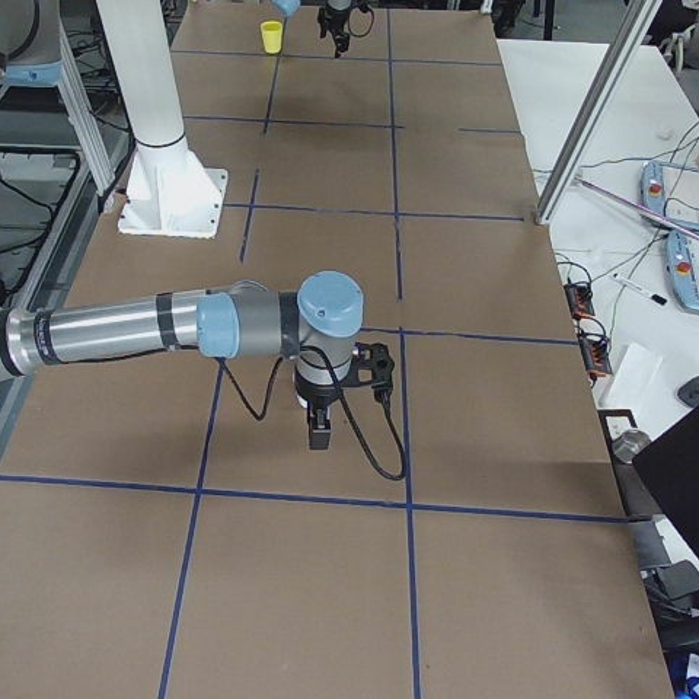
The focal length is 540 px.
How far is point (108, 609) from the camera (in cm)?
90.8
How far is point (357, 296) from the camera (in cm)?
61.1
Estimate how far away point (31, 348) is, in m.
0.718
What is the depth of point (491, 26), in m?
2.077
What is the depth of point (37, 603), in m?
0.913
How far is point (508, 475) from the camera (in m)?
1.042
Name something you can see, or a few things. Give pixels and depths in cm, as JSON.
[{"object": "yellow plastic cup", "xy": [271, 31], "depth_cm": 191.4}, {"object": "aluminium frame post", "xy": [634, 25], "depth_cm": 101.6}, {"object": "black computer mouse", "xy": [695, 389], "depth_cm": 123.9}]
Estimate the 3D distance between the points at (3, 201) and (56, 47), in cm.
221.8
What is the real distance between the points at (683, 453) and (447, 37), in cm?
178.6
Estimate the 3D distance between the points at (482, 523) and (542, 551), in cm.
10.9
